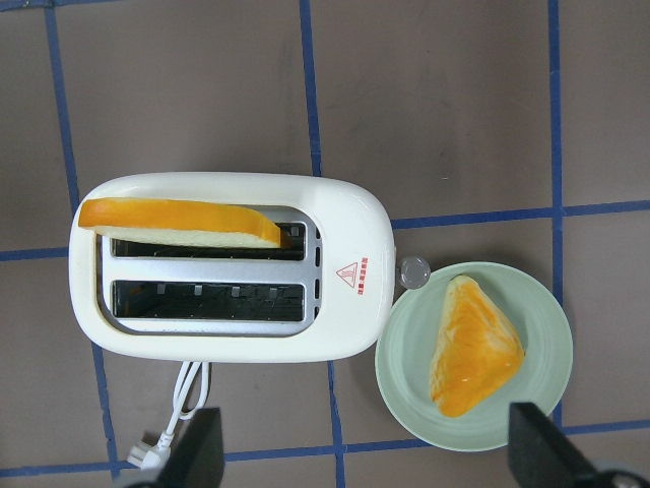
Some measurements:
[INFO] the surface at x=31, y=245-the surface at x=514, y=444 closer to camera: surface at x=514, y=444
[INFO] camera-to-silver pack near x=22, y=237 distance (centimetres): not visible
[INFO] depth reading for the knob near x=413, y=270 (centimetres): 33.7
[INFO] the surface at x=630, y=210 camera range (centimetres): 48.0
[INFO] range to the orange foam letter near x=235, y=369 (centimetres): not in the image
